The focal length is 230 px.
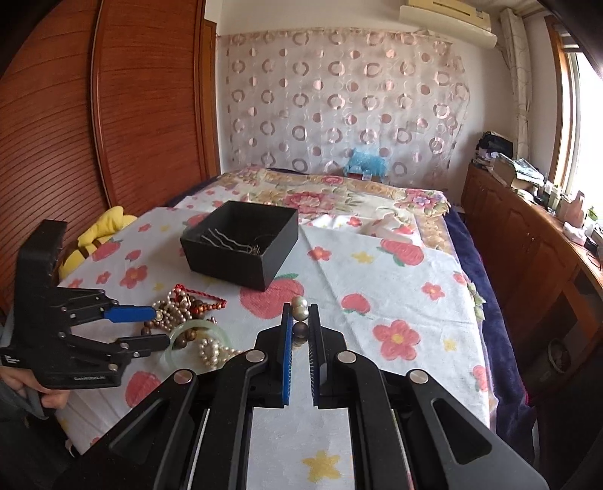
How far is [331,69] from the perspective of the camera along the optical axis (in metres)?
1.526

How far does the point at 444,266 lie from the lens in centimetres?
32.3

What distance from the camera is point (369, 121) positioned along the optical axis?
174.2 centimetres

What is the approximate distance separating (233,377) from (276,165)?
233.0cm

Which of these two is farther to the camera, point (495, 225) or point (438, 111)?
point (438, 111)

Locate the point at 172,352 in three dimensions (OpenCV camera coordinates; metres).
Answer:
(-0.139, 0.106, 0.207)

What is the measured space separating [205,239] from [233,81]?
225.9 cm

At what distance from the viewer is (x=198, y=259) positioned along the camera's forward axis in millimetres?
292

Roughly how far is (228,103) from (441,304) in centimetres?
245.3

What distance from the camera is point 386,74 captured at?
1.424 m

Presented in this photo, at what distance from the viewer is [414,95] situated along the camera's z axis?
144.9 centimetres

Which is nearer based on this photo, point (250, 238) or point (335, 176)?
point (250, 238)

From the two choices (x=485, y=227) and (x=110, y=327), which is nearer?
(x=110, y=327)

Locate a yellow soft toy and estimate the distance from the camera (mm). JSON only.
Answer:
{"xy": [102, 234], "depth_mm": 544}

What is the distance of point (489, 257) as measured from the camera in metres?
1.238

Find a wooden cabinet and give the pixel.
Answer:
[528, 249]

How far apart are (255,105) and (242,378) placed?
236.2cm

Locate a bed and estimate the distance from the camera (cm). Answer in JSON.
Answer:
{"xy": [339, 192], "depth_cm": 127.5}

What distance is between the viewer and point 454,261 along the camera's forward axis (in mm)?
333

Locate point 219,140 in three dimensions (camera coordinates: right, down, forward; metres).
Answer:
(-0.861, -1.211, 2.160)
